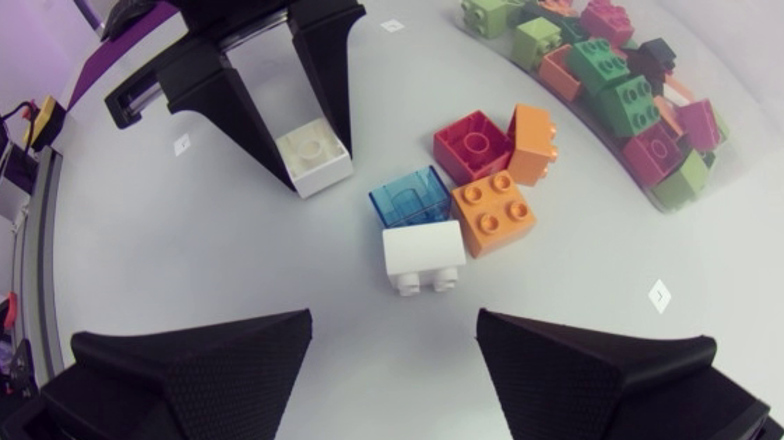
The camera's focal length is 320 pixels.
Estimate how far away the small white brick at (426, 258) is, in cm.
12.8
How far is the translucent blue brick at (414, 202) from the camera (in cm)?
15.1
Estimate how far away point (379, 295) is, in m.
0.15
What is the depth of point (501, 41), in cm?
19.3
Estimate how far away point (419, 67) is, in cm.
20.6
